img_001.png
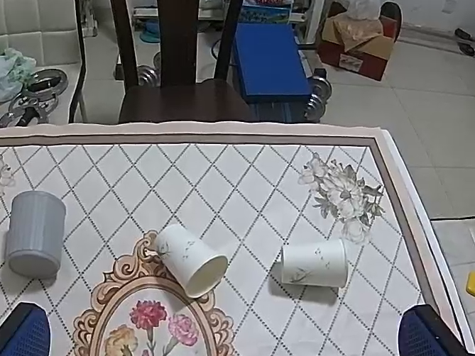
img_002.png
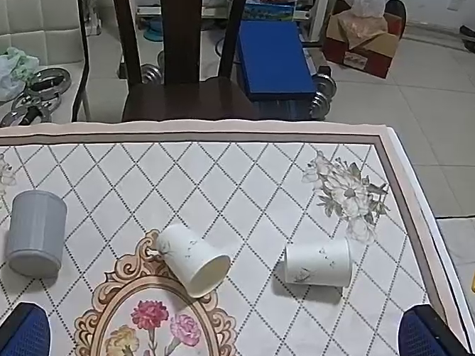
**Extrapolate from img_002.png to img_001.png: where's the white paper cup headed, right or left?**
right

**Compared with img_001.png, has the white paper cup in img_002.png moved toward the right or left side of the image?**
left

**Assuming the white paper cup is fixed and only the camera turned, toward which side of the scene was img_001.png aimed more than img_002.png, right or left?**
left

